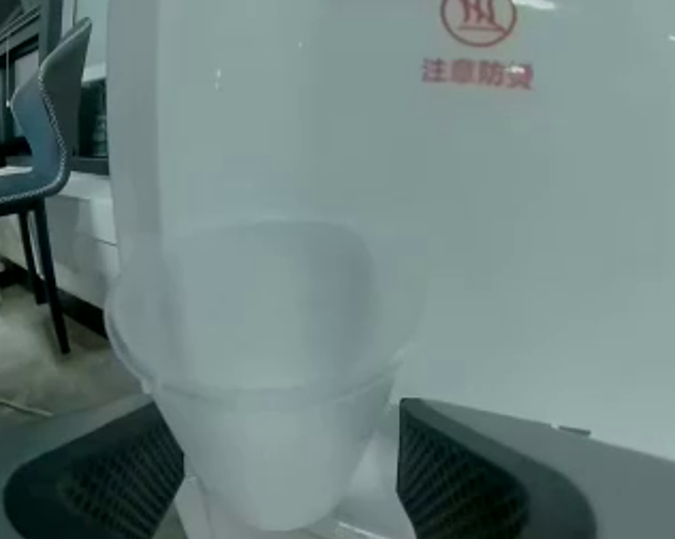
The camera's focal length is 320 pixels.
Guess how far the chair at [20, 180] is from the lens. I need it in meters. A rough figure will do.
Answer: approximately 0.53 meters
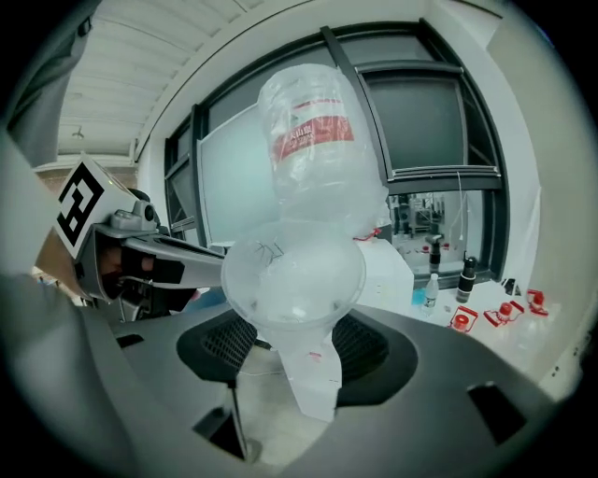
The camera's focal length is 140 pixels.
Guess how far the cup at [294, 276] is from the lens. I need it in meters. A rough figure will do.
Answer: approximately 0.09 meters
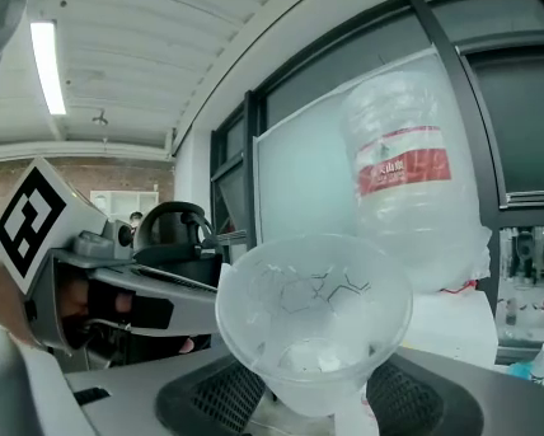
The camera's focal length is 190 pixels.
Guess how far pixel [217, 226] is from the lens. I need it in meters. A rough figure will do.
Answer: approximately 2.63 meters
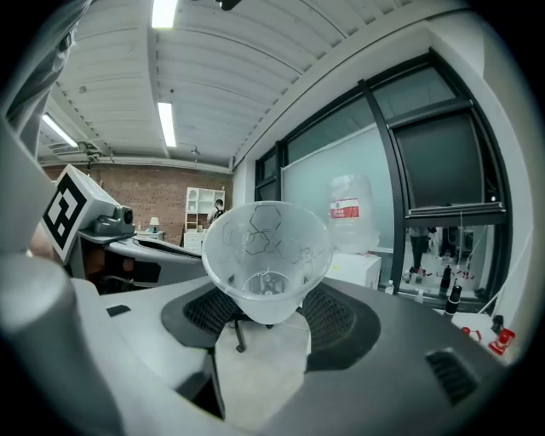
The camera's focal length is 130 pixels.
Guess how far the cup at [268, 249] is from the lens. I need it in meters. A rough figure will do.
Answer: approximately 0.11 meters
